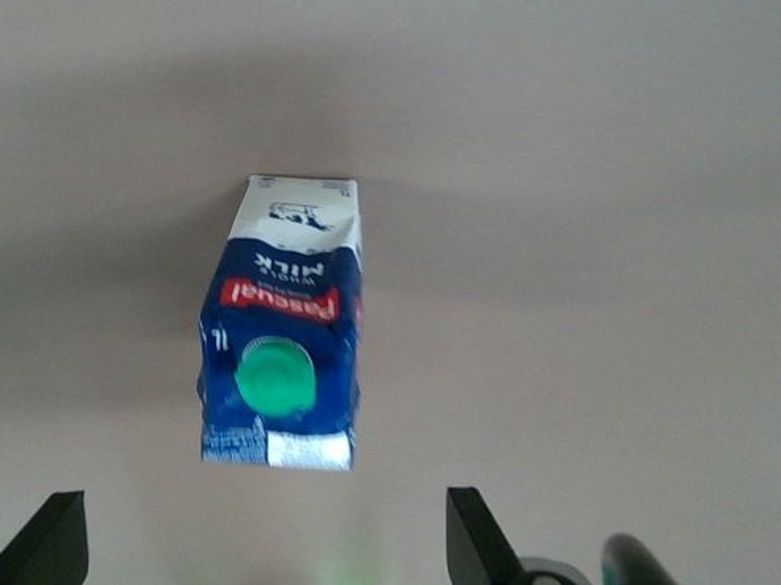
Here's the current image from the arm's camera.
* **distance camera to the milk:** 25.9 cm.
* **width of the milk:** 7.0 cm.
